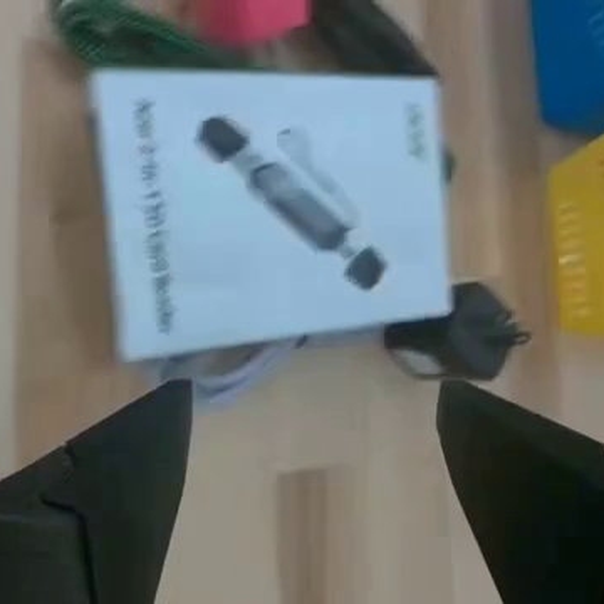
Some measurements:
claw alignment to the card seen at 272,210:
0.8 centimetres to the left, 2.3 centimetres up
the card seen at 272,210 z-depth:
17.3 centimetres
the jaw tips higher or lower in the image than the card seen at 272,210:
lower
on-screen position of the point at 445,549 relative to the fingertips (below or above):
below
